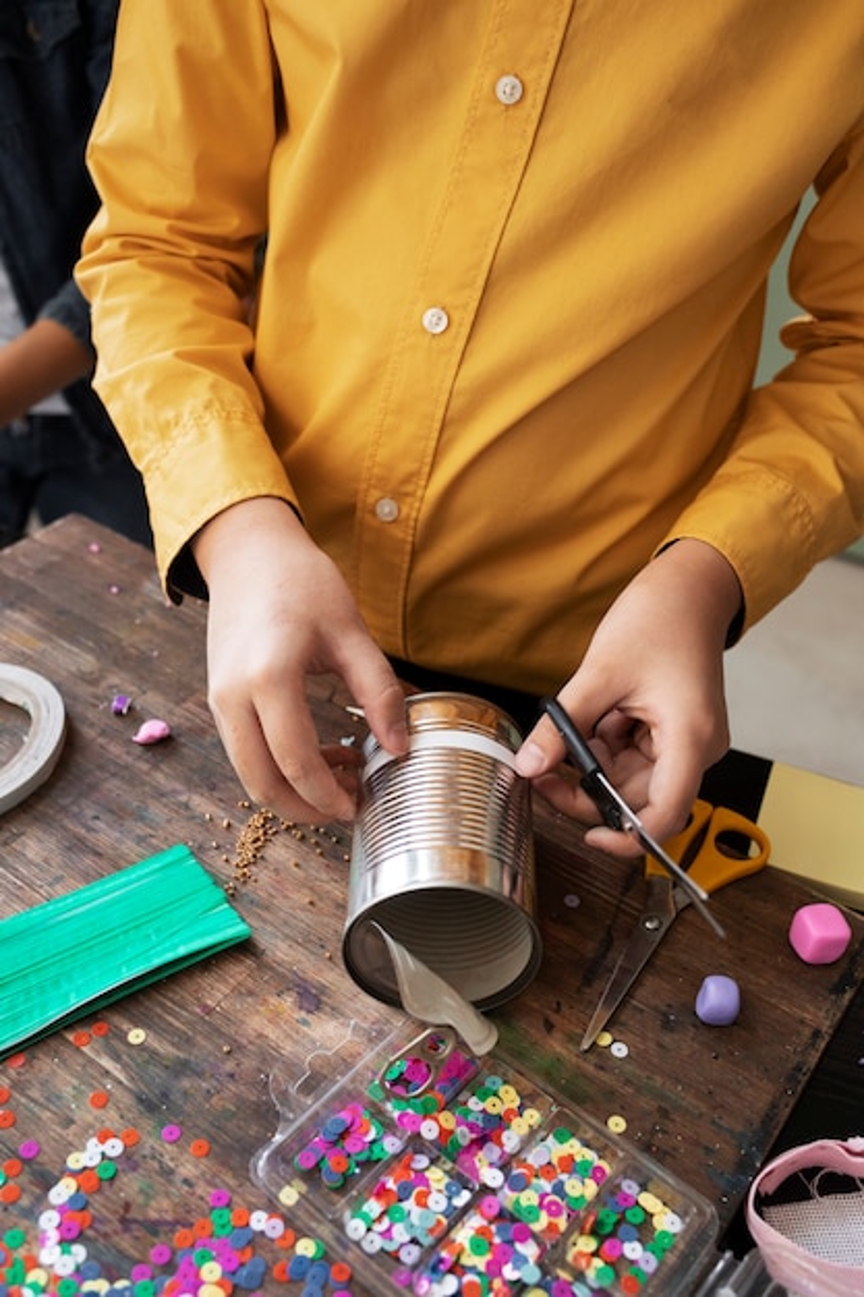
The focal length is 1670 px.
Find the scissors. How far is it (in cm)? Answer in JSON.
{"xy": [666, 900], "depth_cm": 68.7}
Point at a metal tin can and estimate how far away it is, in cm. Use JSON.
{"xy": [446, 854], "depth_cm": 59.5}
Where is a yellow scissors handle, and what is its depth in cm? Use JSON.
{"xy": [717, 846], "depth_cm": 71.7}
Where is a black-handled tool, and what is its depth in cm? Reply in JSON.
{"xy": [620, 806], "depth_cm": 63.7}
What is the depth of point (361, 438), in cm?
76.0
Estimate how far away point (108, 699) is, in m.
0.76
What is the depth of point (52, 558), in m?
0.84
